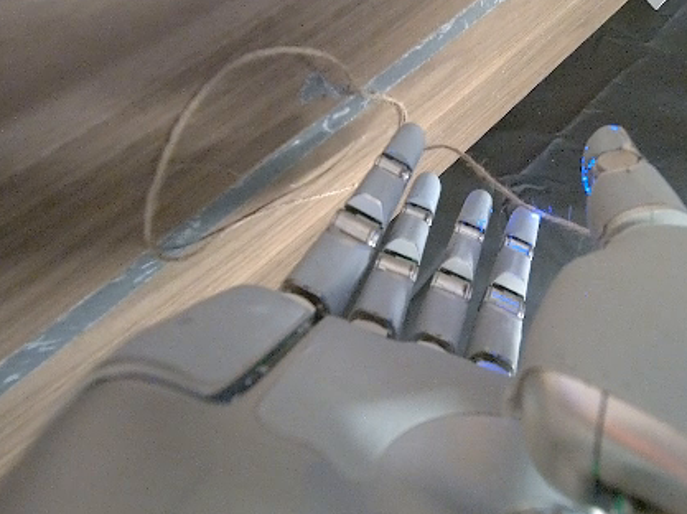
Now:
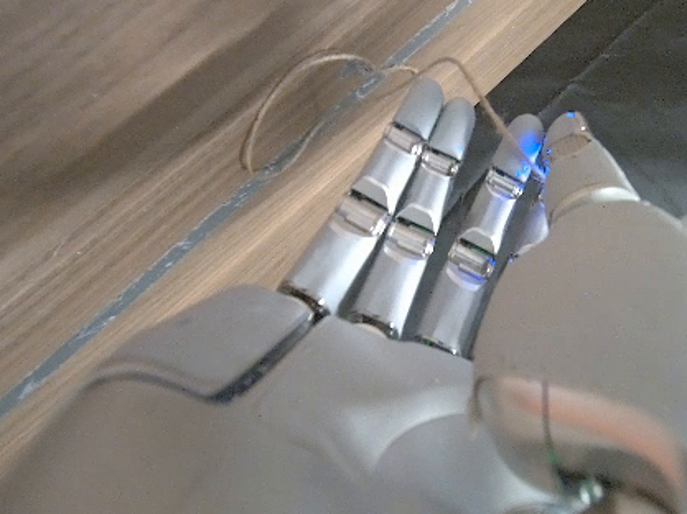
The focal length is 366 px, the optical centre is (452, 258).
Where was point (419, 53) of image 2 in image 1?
[405, 83]
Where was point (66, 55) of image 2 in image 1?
out of view
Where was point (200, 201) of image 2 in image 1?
[68, 272]
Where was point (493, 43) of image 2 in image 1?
[483, 87]
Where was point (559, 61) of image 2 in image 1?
[543, 115]
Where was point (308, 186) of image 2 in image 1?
[260, 247]
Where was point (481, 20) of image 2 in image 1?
[475, 55]
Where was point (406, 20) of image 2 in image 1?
[392, 31]
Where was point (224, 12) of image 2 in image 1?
out of view
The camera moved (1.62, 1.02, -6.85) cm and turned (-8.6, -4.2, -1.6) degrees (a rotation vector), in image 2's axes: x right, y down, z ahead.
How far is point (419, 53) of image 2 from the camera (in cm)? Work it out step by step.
In image 1: (405, 83)
Lens distortion: small, but non-square pixels can throw off triangulation
Estimated depth ≈ 27.8 cm
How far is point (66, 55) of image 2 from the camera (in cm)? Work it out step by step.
In image 1: out of view, so can't triangulate
Estimated depth ≈ 10.7 cm
